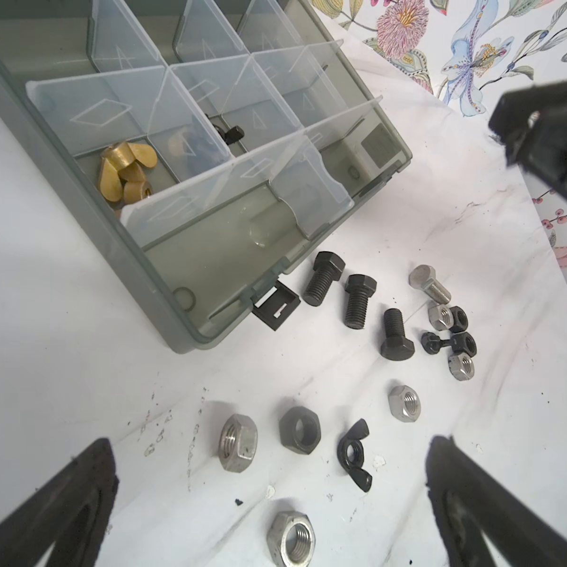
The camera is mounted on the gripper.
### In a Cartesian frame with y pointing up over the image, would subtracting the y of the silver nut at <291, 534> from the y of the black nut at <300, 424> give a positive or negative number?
positive

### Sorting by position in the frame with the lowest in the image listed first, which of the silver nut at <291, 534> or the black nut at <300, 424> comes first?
the silver nut

